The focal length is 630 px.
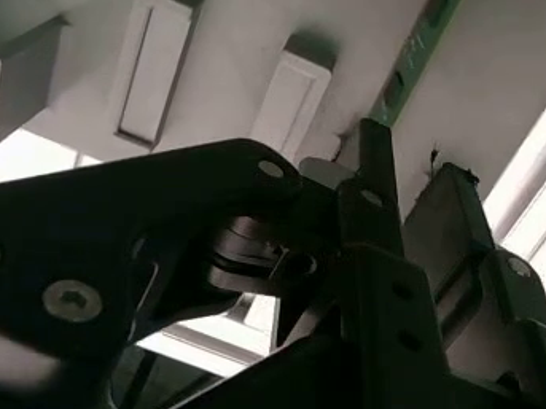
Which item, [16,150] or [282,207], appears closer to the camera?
[282,207]

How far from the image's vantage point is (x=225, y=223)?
104 millimetres

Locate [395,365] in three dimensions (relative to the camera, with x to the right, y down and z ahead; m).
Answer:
(0.015, 0.019, 0.074)

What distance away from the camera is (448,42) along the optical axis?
0.20 metres

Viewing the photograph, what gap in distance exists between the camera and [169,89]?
21.9 cm

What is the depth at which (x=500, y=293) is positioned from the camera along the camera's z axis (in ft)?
0.35

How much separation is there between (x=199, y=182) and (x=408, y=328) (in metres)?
0.04

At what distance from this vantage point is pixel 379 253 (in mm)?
95

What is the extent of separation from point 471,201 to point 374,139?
0.03 metres

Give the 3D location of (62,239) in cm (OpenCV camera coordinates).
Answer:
(-2.5, 0.4, 8.0)

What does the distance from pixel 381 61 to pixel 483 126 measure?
43 millimetres

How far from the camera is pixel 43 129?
0.25 metres

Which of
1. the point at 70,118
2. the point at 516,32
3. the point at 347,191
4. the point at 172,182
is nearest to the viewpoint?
the point at 172,182

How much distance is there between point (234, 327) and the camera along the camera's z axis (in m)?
0.29

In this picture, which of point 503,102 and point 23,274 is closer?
point 23,274

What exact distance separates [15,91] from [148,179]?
0.13 metres

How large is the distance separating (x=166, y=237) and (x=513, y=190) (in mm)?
180

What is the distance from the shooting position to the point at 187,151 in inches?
4.21

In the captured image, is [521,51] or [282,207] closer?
[282,207]

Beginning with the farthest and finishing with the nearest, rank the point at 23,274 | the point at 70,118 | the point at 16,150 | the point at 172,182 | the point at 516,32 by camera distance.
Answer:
the point at 16,150 > the point at 70,118 > the point at 516,32 > the point at 172,182 > the point at 23,274

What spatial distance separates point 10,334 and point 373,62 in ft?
0.55

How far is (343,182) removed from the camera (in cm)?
12.4

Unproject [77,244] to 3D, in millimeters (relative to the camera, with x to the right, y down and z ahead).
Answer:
(-24, 5, 81)
